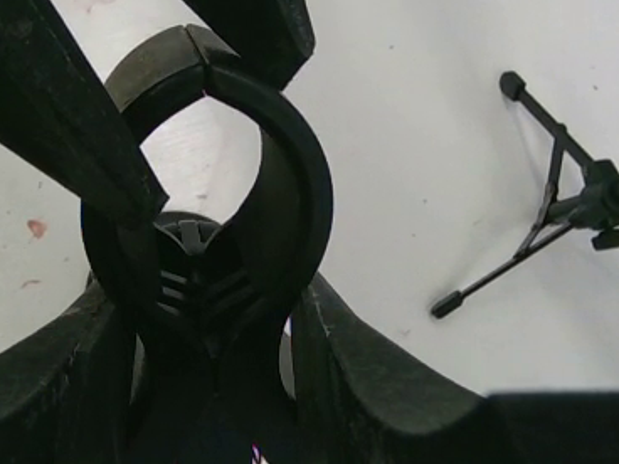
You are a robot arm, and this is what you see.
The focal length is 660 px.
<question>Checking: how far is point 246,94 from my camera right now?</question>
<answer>Around 0.103 m.</answer>
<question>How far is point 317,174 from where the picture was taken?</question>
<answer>The depth is 0.113 m.</answer>
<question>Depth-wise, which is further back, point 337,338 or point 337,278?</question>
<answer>The more distant is point 337,278.</answer>
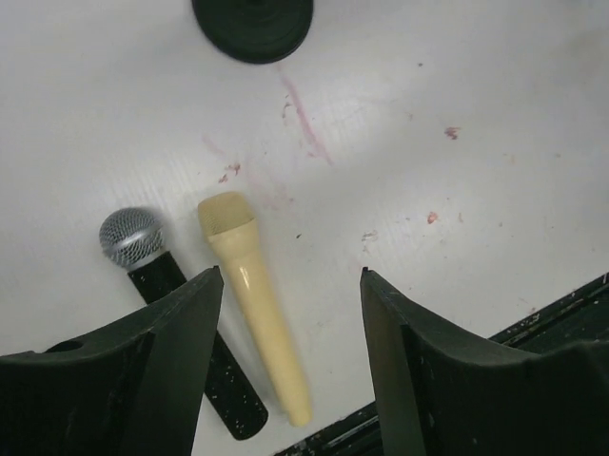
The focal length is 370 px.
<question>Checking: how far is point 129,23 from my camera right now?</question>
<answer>Around 0.323 m.</answer>
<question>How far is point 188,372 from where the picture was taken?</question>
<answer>The depth is 0.108 m.</answer>
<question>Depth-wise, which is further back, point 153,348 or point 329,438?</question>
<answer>The more distant is point 329,438.</answer>
